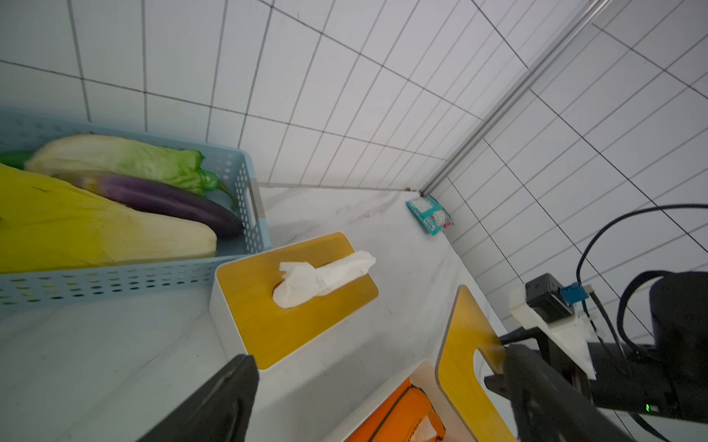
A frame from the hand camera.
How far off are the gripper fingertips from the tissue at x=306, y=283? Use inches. 8.4 inches.
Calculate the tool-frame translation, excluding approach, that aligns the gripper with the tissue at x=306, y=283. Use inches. Left 2.8 inches, then down 4.2 inches.
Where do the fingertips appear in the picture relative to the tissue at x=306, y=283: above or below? Below.
